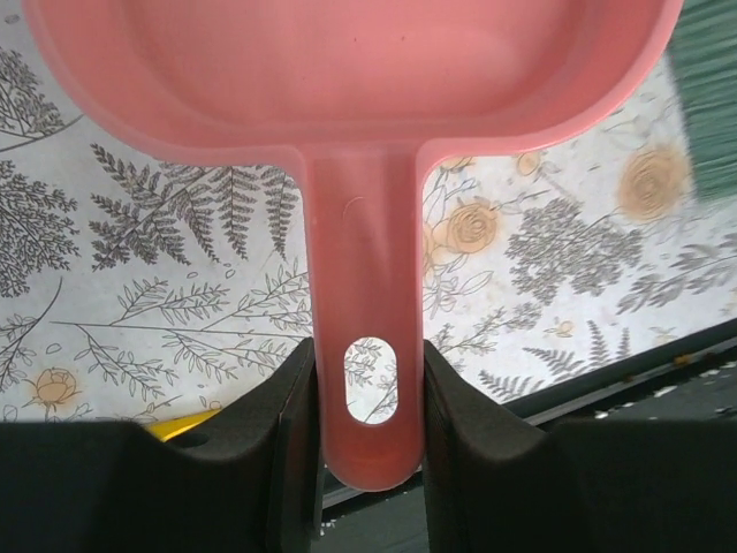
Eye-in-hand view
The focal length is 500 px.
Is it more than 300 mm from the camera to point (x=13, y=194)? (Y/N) N.
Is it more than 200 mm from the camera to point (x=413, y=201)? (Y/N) N.
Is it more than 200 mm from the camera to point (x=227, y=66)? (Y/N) N.
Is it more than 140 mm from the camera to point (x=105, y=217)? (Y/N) Y.
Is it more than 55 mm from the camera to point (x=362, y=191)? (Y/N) Y.
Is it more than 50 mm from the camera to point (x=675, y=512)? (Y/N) N.
